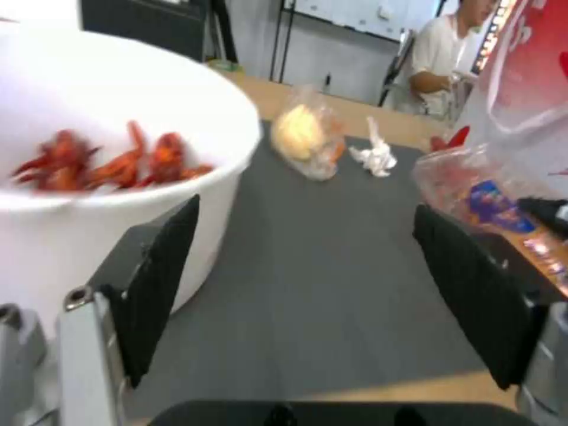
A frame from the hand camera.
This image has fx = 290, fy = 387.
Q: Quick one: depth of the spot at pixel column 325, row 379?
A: Estimated at 19.3 centimeters.
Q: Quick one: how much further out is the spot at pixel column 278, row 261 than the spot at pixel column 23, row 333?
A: The spot at pixel column 278, row 261 is farther by 19.3 centimeters.
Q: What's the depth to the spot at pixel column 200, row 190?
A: About 14.1 centimeters.
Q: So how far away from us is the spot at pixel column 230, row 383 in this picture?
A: Looks like 17.5 centimeters.
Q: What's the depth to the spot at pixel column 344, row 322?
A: 23.2 centimeters from the camera.
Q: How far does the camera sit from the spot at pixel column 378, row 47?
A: Around 321.6 centimeters.
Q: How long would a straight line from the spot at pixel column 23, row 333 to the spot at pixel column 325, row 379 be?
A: Looks like 16.6 centimeters.
